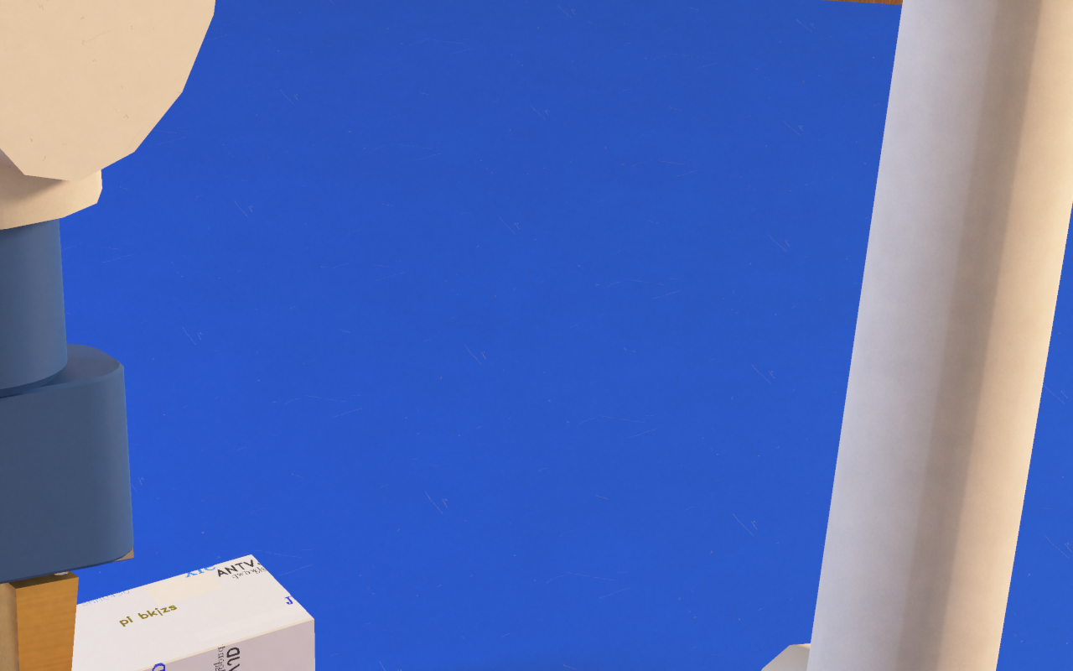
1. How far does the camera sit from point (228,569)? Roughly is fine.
1.8 m
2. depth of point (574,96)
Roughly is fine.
2.4 m
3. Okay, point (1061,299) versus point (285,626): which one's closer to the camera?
Point (285,626)
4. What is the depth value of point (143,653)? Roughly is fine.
1.7 m
